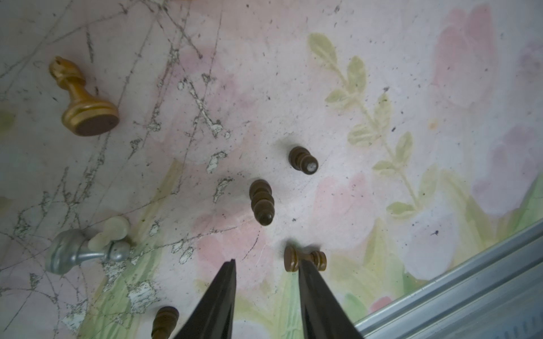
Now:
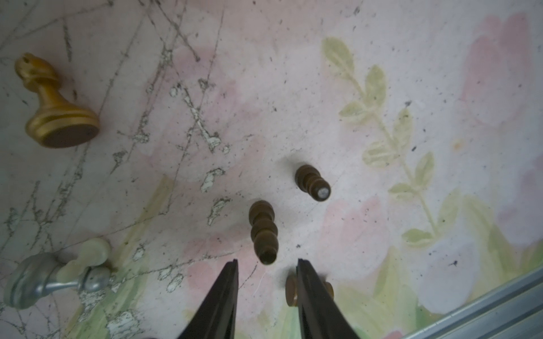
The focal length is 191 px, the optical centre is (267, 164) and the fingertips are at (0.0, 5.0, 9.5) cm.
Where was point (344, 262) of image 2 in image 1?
[336, 234]
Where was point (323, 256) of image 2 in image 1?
[317, 229]
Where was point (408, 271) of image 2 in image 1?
[394, 241]
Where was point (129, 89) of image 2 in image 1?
[143, 85]
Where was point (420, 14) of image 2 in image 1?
[393, 10]
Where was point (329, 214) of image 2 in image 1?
[320, 190]
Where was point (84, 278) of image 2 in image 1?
[109, 250]
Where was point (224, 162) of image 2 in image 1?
[226, 146]
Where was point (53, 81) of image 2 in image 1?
[80, 79]
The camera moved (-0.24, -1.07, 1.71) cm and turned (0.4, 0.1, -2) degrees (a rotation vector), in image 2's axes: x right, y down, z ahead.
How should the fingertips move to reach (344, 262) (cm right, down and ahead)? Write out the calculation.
Same point in image 1: (336, 234)
Lens distortion: small
Corrected for the turn = (336, 234) rotated by (-0.4, -0.1, 2) degrees = (333, 238)
Shift in y = 238 − 262 = -24 px
Pixels from centre = 238 − 164 = 74 px
Depth = (focal length × move down − pixels from centre × move ahead) / shift = (191 × (-1.07) − 74 × 1.71) / (-24) = (-204.37 − 126.54) / (-24) = -330.91 / (-24) = 13.8 cm
Right of the camera ≈ 5.6 cm
Down from the camera ≈ 6.7 cm
From the fingertips = (right, down, depth) − fingertips = (5.6, 6.7, 13.8) − (0.0, 5.0, 9.5) = (5.6, 1.7, 4.3) cm
Between the fingers? no
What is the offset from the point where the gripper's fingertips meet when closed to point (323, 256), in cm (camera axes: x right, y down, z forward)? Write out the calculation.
Same point in image 1: (317, 229)
Lens distortion: small
Corrected for the turn = (317, 229) rotated by (-0.4, -0.1, 2) degrees = (314, 232)
Shift in y = 232 − 256 = -24 px
Pixels from centre = 232 − 164 = 68 px
Depth = (focal length × move down − pixels from centre × move ahead) / shift = (191 × (-1.07) − 68 × 1.71) / (-24) = (-204.37 − 116.28) / (-24) = -320.65 / (-24) = 13.4 cm
Right of the camera ≈ 3.9 cm
Down from the camera ≈ 6.0 cm
From the fingertips = (right, down, depth) − fingertips = (3.9, 6.0, 13.4) − (0.0, 5.0, 9.5) = (3.9, 1.0, 3.9) cm
Between the fingers? no
